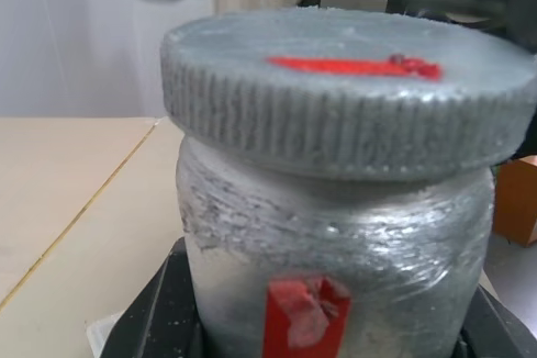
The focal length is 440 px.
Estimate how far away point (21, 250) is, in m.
0.39
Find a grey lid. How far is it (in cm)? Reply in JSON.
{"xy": [329, 125], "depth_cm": 4.9}
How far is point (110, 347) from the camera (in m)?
0.06
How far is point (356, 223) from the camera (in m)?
0.05
